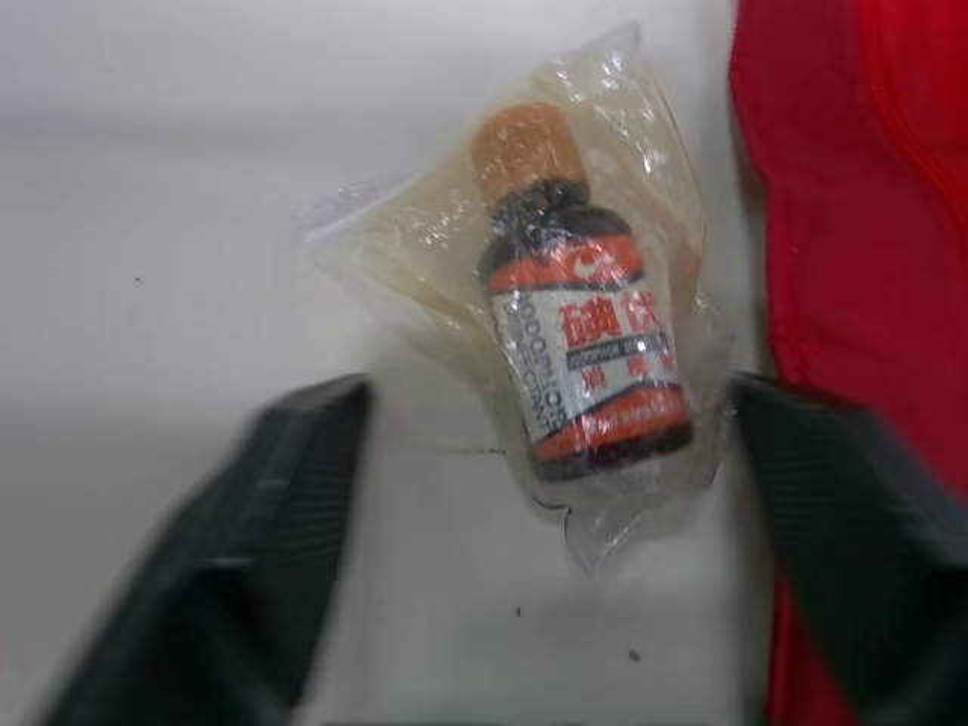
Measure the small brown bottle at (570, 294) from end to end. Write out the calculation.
True size ≈ 6.2 cm
Opposite edges: (518, 107), (619, 465)
Size in the image = sqrt((619 - 518)^2 + (465 - 107)^2) = 372 px
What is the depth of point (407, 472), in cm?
9.7
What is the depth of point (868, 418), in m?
0.074
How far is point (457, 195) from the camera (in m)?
0.105
